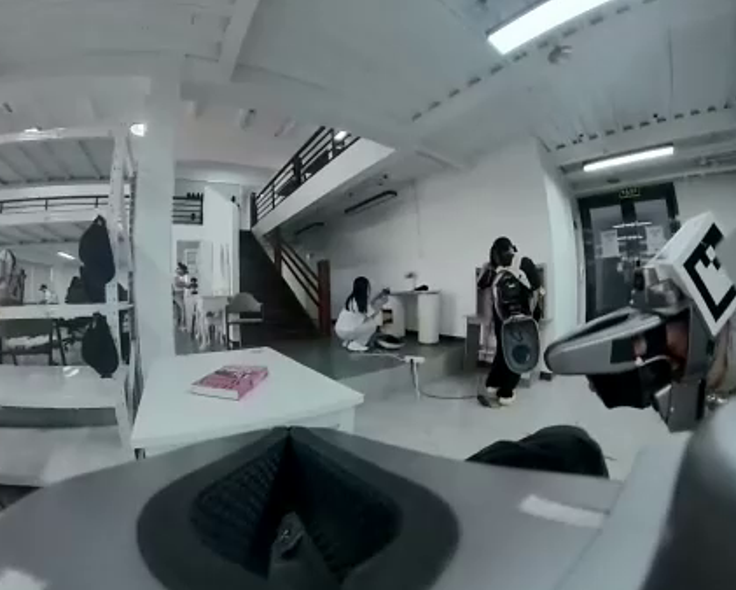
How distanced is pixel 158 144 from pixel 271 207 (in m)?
5.322

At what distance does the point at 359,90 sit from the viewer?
212.0 cm

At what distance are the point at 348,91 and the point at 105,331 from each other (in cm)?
264.3

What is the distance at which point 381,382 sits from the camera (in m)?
2.578

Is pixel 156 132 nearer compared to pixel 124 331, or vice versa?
pixel 156 132

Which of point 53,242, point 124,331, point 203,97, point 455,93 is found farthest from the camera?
point 455,93

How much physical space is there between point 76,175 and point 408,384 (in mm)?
3369

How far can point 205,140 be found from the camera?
5.467 m

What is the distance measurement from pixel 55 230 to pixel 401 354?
333.5 cm

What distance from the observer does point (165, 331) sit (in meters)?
1.221

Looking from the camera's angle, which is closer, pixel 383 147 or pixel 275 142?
pixel 383 147

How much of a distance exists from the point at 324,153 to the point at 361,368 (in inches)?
152.37

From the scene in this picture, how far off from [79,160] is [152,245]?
0.670 m

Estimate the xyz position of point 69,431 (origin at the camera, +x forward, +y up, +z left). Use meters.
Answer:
(0.852, -0.910, 1.813)

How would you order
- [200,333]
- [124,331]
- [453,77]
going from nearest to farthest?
1. [124,331]
2. [453,77]
3. [200,333]

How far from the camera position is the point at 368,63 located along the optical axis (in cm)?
180.5

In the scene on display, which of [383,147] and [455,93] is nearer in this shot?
[455,93]

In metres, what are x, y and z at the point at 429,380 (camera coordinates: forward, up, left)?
(3.023, -0.963, -0.722)

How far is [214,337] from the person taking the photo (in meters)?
3.547

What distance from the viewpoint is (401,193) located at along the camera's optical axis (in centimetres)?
451.9

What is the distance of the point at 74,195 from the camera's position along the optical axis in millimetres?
3204

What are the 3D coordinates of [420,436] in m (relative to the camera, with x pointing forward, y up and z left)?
(1.883, -1.039, -0.430)

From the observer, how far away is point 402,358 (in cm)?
308.4
